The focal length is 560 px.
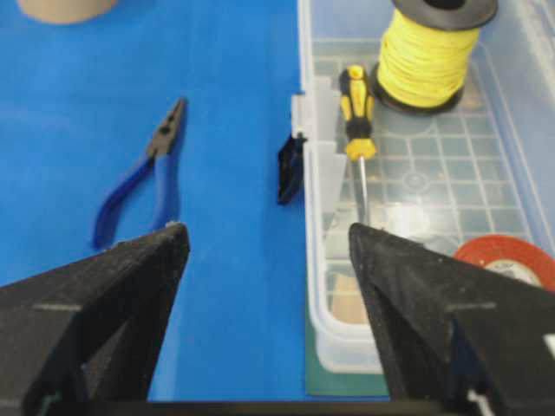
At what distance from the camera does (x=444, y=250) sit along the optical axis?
15.36 inches

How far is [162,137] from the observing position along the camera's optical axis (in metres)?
0.446

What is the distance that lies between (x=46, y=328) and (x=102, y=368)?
3.9cm

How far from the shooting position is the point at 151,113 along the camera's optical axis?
472mm

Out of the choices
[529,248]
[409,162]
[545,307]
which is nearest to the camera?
[545,307]

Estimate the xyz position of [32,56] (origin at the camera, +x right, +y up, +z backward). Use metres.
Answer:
(-0.221, 0.146, -0.516)

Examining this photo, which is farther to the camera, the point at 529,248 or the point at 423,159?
the point at 423,159

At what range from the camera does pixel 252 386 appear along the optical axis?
1.103 feet

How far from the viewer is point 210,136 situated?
1.501 feet

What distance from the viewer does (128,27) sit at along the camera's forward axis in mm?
540

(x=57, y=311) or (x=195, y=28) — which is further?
(x=195, y=28)

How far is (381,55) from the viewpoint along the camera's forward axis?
0.468 m

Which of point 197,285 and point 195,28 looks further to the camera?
point 195,28

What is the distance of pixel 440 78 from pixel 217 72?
193 millimetres

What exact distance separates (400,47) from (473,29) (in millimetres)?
56

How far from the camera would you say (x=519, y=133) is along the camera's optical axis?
0.440 metres

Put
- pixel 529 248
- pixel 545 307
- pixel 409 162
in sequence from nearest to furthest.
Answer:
pixel 545 307 → pixel 529 248 → pixel 409 162

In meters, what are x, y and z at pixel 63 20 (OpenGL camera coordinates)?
(-0.202, 0.188, -0.540)

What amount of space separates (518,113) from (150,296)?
15.73 inches

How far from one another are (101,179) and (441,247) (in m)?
0.256

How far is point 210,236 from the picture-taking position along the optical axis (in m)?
0.401

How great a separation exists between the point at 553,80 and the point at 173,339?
320 mm

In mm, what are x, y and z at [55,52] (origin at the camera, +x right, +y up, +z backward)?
(-202, 151, -519)
